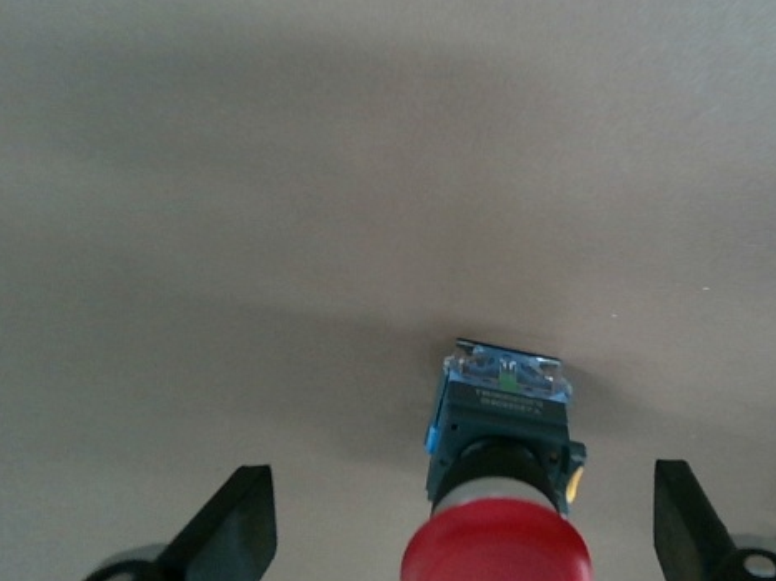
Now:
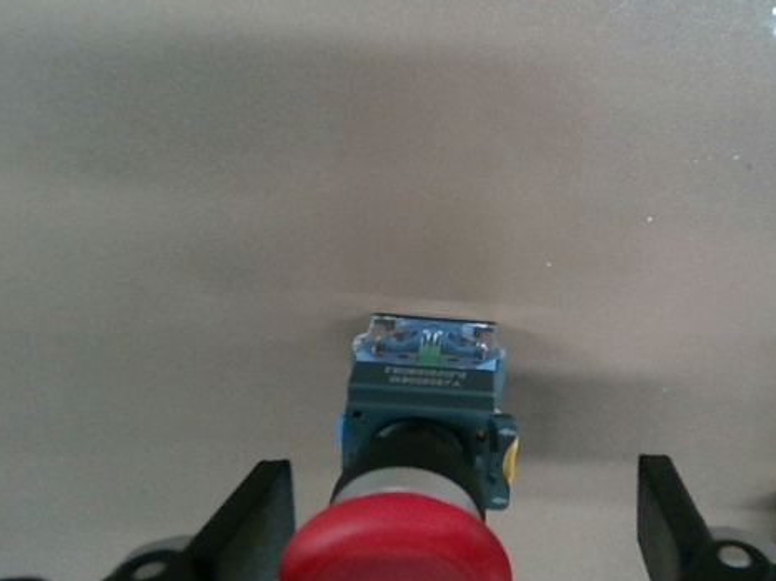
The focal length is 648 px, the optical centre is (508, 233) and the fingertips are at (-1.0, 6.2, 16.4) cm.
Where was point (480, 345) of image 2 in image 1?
[548, 378]
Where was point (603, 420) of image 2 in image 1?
[638, 456]
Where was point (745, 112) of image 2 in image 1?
out of view
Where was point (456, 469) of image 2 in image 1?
[543, 483]
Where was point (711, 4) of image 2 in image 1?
out of view
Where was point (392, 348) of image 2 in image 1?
[475, 372]
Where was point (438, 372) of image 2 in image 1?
[520, 398]
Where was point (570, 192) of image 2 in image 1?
[640, 256]
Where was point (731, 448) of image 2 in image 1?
[743, 495]
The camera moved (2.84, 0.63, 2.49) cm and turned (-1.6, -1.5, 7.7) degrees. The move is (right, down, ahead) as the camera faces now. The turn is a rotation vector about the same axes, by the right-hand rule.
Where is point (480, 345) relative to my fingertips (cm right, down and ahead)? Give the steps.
In image 1: (548, 378)
Lens distortion: small
Corrected for the turn = (548, 378) rotated by (1.6, 1.5, -7.7) degrees = (583, 352)
Shift in x = 583 - 480 = 103 px
Pixels from centre = 583 - 508 = 75 px
Depth = (focal length × move right - pixels from centre × move ahead) / shift = (648 × 2.84 - 75 × 2.49) / 103 = (1840.32 - 186.75) / 103 = 1653.57 / 103 = 16.1 cm
Right of the camera = (x - centre x) × depth / focal length = (480 - 508) × 16.1 / 648 = -0.7 cm
Down from the camera = (y - centre y) × depth / focal length = (345 - 233) × 16.1 / 648 = 2.8 cm
From the fingertips = (right, down, depth) - fingertips = (-0.7, 2.8, 16.1) - (-1.0, 6.2, 16.4) = (0.3, -3.4, -0.3) cm
Between the fingers? no
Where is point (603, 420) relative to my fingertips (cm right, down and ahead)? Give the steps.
In image 1: (638, 456)
Lens distortion: small
Corrected for the turn = (638, 456) rotated by (1.6, 1.5, -7.7) degrees = (682, 417)
Shift in x = 682 - 603 = 79 px
Pixels from centre = 682 - 508 = 174 px
Depth = (focal length × move right - pixels from centre × move ahead) / shift = (648 × 2.84 - 174 × 2.49) / 79 = (1840.32 - 433.26) / 79 = 1407.06 / 79 = 17.8 cm
Right of the camera = (x - centre x) × depth / focal length = (603 - 508) × 17.8 / 648 = 2.6 cm
Down from the camera = (y - centre y) × depth / focal length = (420 - 233) × 17.8 / 648 = 5.1 cm
From the fingertips = (right, down, depth) - fingertips = (2.6, 5.1, 17.8) - (-1.0, 6.2, 16.4) = (3.6, -1.1, 1.4) cm
Between the fingers? maybe
